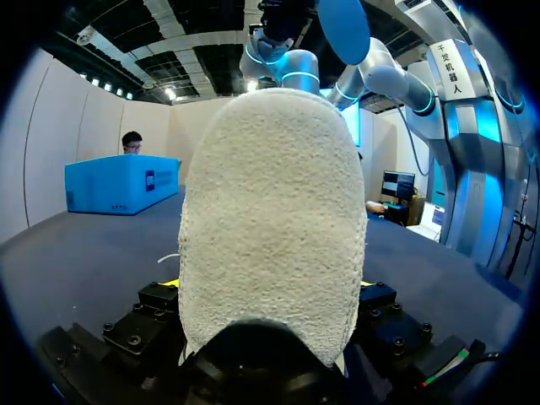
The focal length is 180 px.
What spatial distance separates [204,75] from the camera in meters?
3.932

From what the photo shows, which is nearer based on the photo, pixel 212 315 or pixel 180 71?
pixel 212 315

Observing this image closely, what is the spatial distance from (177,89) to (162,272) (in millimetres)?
6431

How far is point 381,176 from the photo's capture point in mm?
2352

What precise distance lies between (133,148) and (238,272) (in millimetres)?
1790

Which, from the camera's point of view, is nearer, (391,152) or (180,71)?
(391,152)

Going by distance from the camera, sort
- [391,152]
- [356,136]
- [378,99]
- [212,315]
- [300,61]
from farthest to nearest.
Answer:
[378,99] → [391,152] → [356,136] → [300,61] → [212,315]

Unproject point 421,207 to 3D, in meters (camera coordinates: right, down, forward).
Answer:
(2.413, 0.007, 2.046)

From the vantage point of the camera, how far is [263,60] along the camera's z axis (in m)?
0.324

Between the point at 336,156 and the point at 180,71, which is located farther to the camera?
the point at 180,71

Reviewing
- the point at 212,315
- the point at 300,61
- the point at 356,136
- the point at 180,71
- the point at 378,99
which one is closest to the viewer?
the point at 212,315

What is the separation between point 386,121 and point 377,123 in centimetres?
29.6

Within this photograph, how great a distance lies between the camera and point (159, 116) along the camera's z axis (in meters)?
2.055

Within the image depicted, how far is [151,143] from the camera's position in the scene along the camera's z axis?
2074 mm

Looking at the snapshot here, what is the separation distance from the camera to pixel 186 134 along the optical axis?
2253 millimetres

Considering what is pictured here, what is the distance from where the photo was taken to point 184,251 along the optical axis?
0.056m

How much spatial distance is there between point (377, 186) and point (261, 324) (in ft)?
9.436

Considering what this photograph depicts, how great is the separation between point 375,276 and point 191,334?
191mm

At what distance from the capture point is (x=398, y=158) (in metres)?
2.400

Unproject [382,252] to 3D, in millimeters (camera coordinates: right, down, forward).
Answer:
(172, 69, 223)

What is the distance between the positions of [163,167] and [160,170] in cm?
2.2

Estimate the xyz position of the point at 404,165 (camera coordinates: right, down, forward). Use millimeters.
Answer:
(2290, -688, 2303)

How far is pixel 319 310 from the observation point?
0.160 feet
